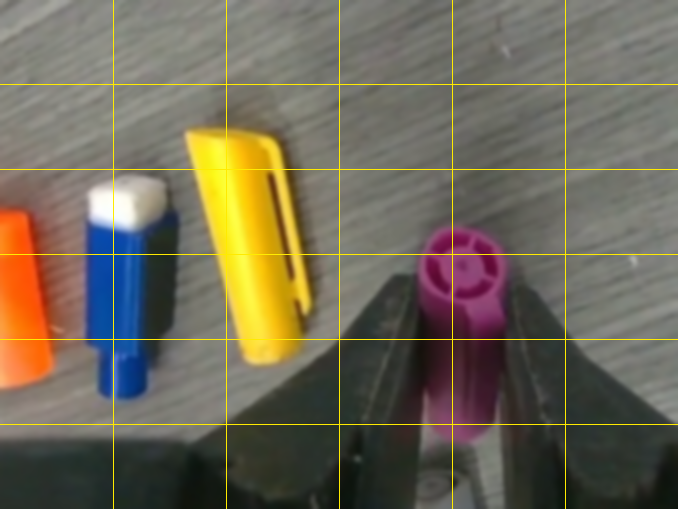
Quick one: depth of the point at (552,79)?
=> 137 mm
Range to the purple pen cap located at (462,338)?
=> 128 mm
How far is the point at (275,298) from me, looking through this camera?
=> 157 mm
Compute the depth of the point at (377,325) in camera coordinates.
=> 117 mm
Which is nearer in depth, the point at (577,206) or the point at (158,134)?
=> The point at (577,206)
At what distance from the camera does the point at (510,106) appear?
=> 140 mm
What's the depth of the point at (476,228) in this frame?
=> 149 mm
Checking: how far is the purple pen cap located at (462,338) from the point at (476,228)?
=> 27 mm
